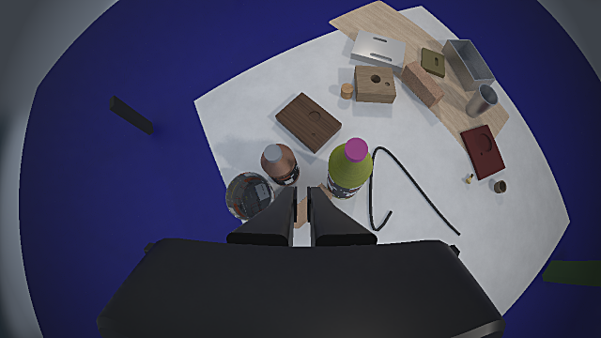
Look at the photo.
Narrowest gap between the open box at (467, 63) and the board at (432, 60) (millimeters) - 12 millimeters
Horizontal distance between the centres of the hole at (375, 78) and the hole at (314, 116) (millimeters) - 182 millimeters
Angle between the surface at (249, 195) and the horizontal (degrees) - 0°
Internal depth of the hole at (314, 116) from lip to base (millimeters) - 4 millimeters
